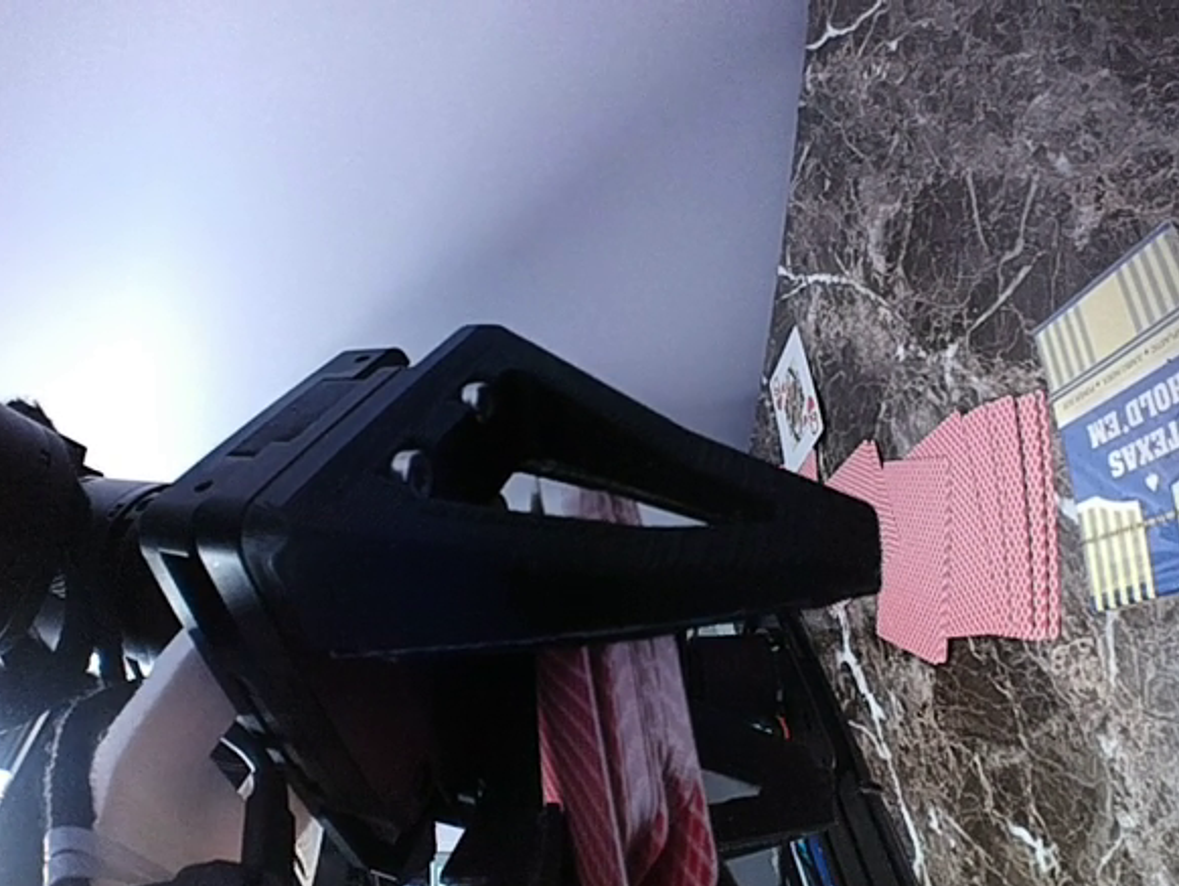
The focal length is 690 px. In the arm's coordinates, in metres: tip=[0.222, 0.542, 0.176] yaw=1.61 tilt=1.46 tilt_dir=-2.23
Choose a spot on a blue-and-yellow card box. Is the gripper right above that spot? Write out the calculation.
Blue-and-yellow card box: pixel (1161, 410)
Going straight down, the gripper lands at: (612, 840)
Offset right in the picture ≈ -0.006 m, after correcting for the viewing angle (in raw pixels, the point is right of the landing spot)
Offset up in the picture ≈ 0.079 m
Picture right, in the arm's axes = (cos(yaw), sin(yaw)) = (cos(1.61), sin(1.61)) = (-0.039, 0.999)
Picture up, in the arm's axes = (-sin(yaw), cos(yaw)) = (-0.999, -0.039)
Move = offset right · picture right + offset up · picture up = -0.006 · (-0.039, 0.999) + 0.079 · (-0.999, -0.039) = (-0.079, -0.009) m
New position = tip + move = (0.222, 0.542) + (-0.079, -0.009) = (0.143, 0.533) m
Distance to move = √((-0.079)² + (-0.009)²) = 0.080 m
Lined up (within 0.02 m)? 0.080 ≥ 0.02, so no
